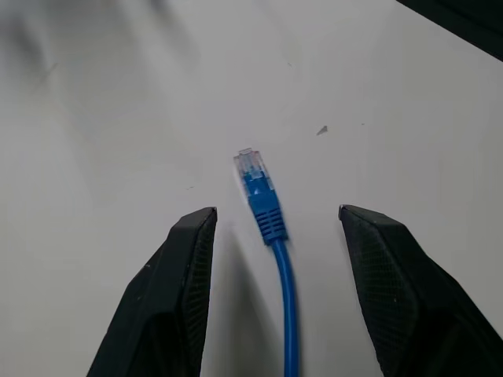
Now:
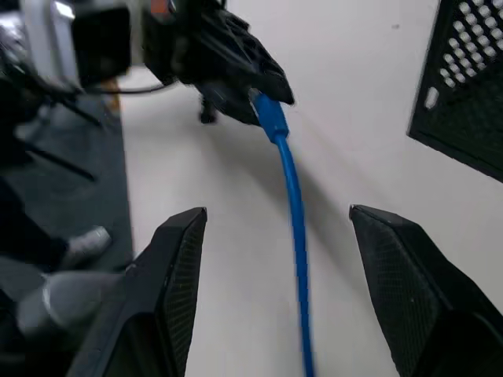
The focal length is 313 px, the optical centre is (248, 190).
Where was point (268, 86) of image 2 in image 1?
moved
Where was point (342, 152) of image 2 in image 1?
[307, 23]
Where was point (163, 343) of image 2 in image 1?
on the gripper
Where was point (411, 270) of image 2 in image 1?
on the gripper
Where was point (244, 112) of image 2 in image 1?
moved
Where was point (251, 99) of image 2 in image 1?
moved
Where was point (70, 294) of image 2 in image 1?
out of view
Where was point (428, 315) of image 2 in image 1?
on the gripper
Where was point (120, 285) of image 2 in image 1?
on the gripper
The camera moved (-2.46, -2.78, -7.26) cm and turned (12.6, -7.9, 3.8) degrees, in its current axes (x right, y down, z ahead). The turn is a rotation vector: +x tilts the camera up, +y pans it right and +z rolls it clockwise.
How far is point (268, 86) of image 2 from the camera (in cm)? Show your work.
Same point in image 1: it moved, so can't triangulate
Depth ≈ 14.1 cm
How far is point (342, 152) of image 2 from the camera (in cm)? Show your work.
Same point in image 1: (307, 23)
Lens distortion: small
Corrected for the turn = (307, 23) rotated by (-12.6, 7.9, -3.8) degrees = (337, 95)
Shift in y = 95 - 152 = -57 px
Pixels from centre = 95 - 190 = -95 px
Depth = (focal length · move down - pixels from centre · move ahead) / shift = (313 · (-2.78) - (-95) · (-7.26)) / (-57) = (-870.14 - 689.7) / (-57) = -1559.84 / (-57) = 27.4 cm
